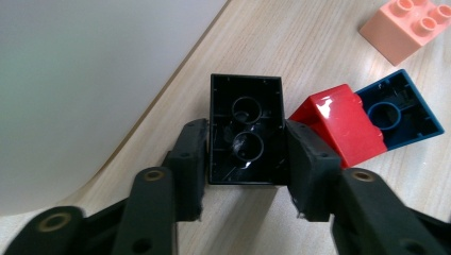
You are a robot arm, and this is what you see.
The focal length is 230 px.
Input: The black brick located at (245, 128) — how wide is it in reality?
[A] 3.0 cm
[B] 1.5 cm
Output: [A]
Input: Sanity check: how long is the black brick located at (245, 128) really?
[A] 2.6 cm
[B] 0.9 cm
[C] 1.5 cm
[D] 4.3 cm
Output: [D]
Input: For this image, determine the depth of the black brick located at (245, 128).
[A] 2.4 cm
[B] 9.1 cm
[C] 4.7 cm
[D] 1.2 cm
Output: [B]
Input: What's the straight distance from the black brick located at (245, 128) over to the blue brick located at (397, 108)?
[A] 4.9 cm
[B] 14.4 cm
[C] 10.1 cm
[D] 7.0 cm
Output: [D]
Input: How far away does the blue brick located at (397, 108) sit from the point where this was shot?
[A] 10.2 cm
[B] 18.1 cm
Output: [A]
